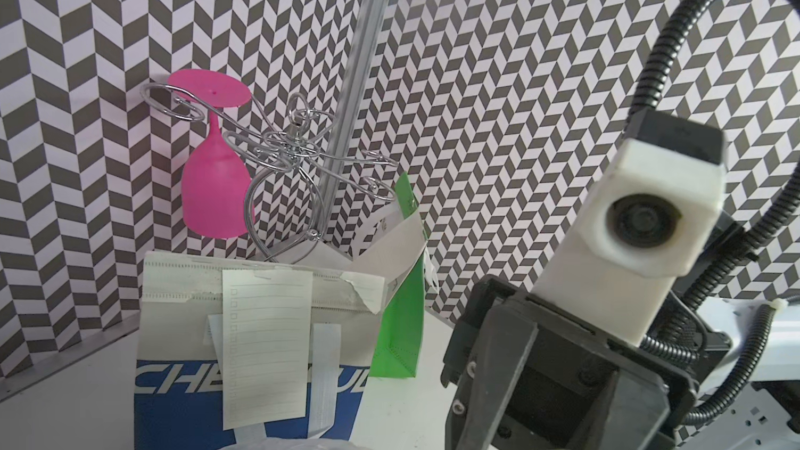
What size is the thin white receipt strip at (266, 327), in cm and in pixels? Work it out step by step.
Real span: about 13.0 cm
Edges: (265, 421), (267, 269)
Span in pixels = sqrt((267 - 265)^2 + (421 - 269)^2) = 152 px
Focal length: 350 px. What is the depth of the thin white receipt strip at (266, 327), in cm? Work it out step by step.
Distance = focal length * real span / span in pixels = 350 * 13.0 / 152 = 29.9 cm
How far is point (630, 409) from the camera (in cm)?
12.5
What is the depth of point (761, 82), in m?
0.515
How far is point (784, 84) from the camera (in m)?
0.507
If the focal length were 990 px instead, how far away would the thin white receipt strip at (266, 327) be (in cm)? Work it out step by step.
Distance = focal length * real span / span in pixels = 990 * 13.0 / 152 = 84.7 cm
